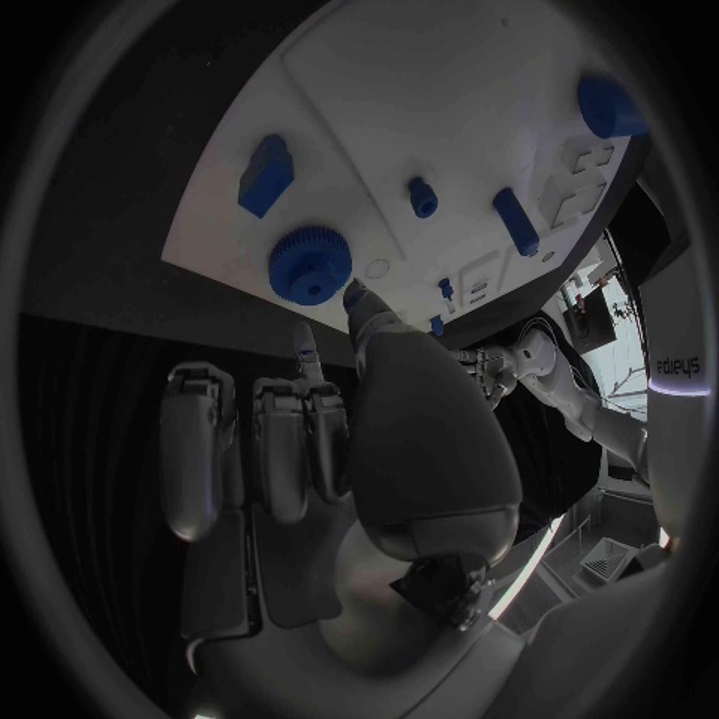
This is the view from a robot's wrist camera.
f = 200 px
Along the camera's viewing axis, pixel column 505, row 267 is 0.208 m out.
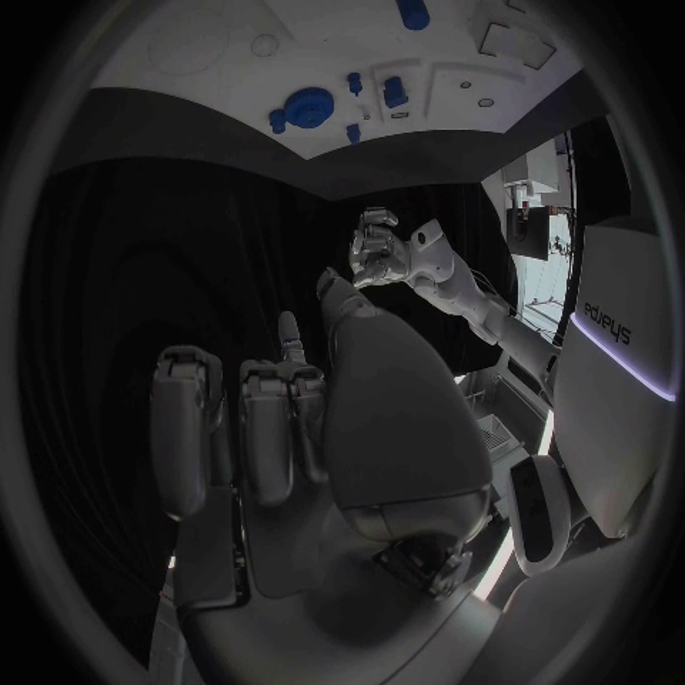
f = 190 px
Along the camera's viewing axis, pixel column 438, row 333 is 1.204 m out.
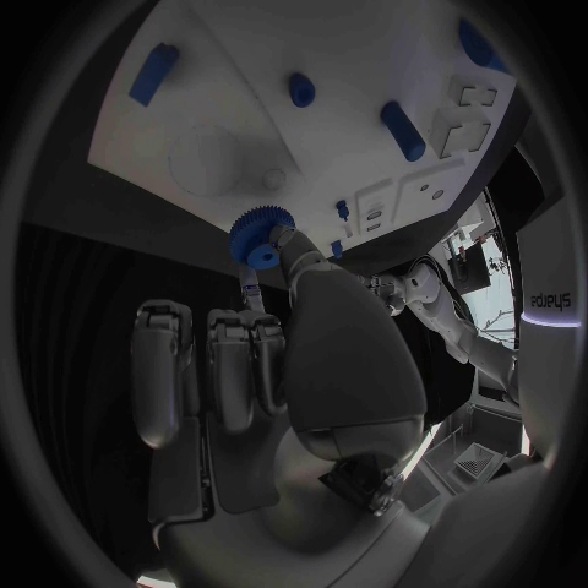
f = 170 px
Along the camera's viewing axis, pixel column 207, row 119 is 0.077 m out.
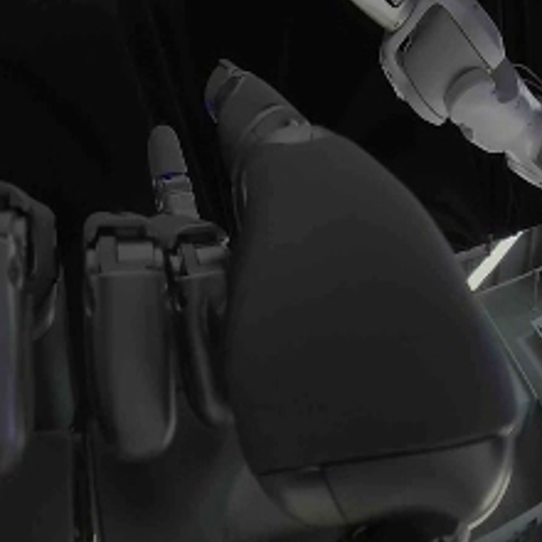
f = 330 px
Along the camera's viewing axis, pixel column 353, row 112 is 0.981 m out.
